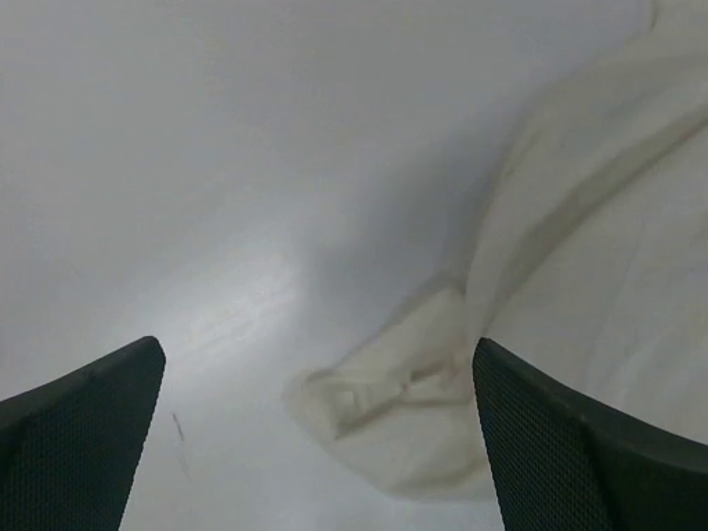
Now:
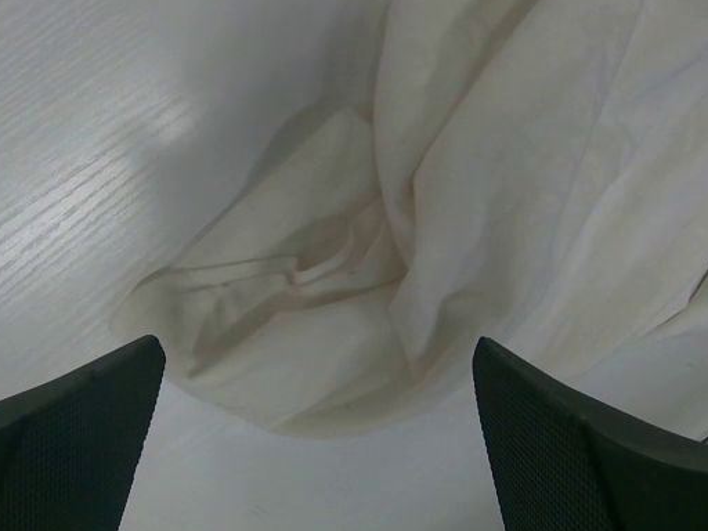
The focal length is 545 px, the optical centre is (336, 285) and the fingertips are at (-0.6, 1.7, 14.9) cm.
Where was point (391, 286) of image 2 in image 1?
[468, 401]
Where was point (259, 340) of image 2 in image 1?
[380, 425]
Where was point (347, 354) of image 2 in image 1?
[438, 444]
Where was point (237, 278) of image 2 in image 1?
[369, 382]
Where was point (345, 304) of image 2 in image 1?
[438, 409]
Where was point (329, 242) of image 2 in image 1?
[432, 368]
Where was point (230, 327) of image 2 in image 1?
[362, 413]
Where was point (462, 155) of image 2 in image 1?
[523, 321]
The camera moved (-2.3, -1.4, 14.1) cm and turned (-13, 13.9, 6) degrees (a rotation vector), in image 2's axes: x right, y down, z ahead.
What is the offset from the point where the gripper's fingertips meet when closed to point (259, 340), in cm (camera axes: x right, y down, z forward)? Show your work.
Same point in image 1: (380, 425)
Lens distortion: small
Without the rotation = (380, 425) rotated by (13, -13.9, -6) degrees = (255, 300)
Parallax in y = 300 - 340 = -40 px
Pixels from centre = 300 - 285 = 15 px
Depth = (focal length · move down - pixels from centre · move ahead) / parallax = (545 · (-1.4) - 15 · 14.1) / (-40) = (-763 - 211.5) / (-40) = -974.5 / (-40) = 24.4 cm
Right of the camera = (x - centre x) · depth / focal length = (259 - 336) · 24.4 / 545 = -3.4 cm
Down from the camera = (y - centre y) · depth / focal length = (340 - 285) · 24.4 / 545 = 2.5 cm
From the fingertips = (right, down, depth) - fingertips = (-3.4, 2.5, 24.4) - (-0.6, 1.7, 14.9) = (-2.8, 0.8, 9.5) cm
If I closed now, would that point be between the fingertips? no
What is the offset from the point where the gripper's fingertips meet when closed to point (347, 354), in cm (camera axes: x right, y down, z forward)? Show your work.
Same point in image 1: (438, 444)
Lens distortion: small
Without the rotation = (438, 444) rotated by (13, -13.9, -6) degrees = (312, 310)
Parallax in y = 310 - 354 = -44 px
Pixels from centre = 310 - 285 = 25 px
Depth = (focal length · move down - pixels from centre · move ahead) / parallax = (545 · (-1.4) - 25 · 14.1) / (-44) = (-763 - 352.5) / (-44) = -1115.5 / (-44) = 25.4 cm
Right of the camera = (x - centre x) · depth / focal length = (347 - 336) · 25.4 / 545 = 0.5 cm
Down from the camera = (y - centre y) · depth / focal length = (354 - 285) · 25.4 / 545 = 3.2 cm
From the fingertips = (right, down, depth) - fingertips = (0.5, 3.2, 25.4) - (-0.6, 1.7, 14.9) = (1.1, 1.5, 10.5) cm
If I closed now, would that point be between the fingertips? no
